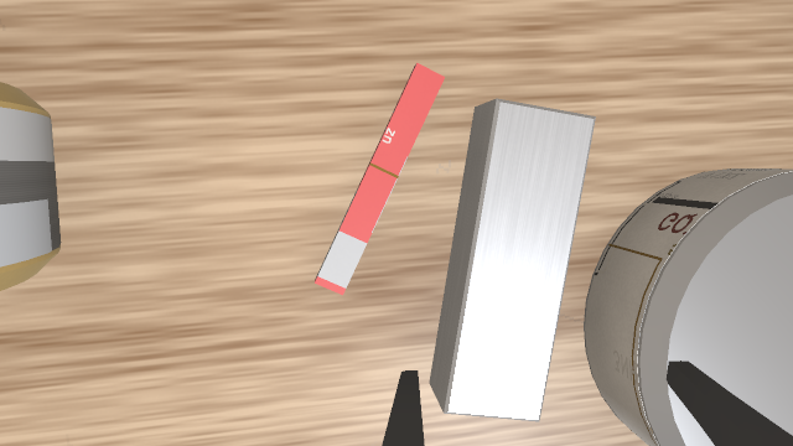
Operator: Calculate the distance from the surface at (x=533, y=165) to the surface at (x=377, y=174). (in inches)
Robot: 1.5 in
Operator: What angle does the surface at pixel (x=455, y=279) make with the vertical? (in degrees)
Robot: 0 deg
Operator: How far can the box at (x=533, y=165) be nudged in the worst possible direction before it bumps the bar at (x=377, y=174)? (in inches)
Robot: 0.4 in
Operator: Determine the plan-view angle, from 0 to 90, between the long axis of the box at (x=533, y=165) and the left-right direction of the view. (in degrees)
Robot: 81 deg
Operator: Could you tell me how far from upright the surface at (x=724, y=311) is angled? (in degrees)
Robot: 90 deg
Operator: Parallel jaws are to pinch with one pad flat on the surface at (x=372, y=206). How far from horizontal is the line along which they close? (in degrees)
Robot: 90 deg
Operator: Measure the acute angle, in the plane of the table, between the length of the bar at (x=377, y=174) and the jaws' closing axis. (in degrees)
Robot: 62 deg
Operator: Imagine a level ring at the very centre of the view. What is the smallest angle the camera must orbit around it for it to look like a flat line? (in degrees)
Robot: 80 deg
